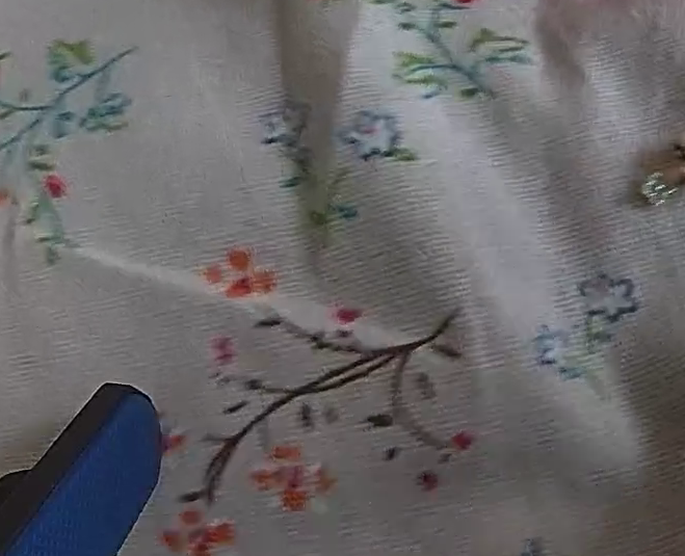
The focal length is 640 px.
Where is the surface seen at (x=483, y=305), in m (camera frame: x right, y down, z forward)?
(0.022, 0.004, 0.120)

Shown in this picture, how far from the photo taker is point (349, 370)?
0.120 metres

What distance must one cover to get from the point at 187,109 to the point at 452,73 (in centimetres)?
5.0

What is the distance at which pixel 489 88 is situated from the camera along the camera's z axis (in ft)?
0.436

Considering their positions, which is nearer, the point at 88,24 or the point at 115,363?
the point at 115,363

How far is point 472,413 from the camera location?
0.376 ft

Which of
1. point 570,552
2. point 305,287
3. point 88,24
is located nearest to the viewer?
point 570,552

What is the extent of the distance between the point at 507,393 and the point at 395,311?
22mm

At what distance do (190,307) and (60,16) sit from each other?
7.7 cm

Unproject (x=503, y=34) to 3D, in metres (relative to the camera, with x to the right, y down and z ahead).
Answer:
(0.030, -0.046, 0.138)

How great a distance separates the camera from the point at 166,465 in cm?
11.9

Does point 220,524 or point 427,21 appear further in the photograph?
point 427,21

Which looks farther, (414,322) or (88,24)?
(88,24)

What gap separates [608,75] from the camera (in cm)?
13.1

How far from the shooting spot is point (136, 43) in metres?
0.148

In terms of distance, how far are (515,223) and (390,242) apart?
2.1cm

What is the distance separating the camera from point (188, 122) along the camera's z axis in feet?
0.458

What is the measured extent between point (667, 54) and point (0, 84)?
0.460 feet

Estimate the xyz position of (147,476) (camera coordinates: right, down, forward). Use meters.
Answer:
(-0.031, 0.031, 0.114)

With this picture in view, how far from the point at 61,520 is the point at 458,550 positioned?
56mm

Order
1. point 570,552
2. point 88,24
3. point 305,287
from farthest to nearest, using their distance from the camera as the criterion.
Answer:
point 88,24 → point 305,287 → point 570,552

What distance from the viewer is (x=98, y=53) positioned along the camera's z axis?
15.0 centimetres

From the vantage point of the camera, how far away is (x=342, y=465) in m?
0.115
